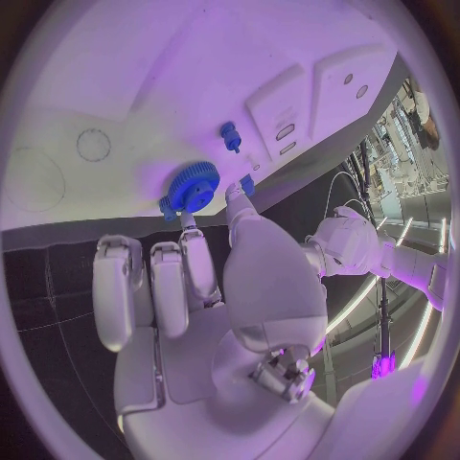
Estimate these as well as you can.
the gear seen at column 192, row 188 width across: 0.042 meters
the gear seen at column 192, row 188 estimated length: 0.058 meters
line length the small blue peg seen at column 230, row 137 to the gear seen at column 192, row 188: 0.056 meters
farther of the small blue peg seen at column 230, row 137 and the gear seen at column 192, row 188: the gear
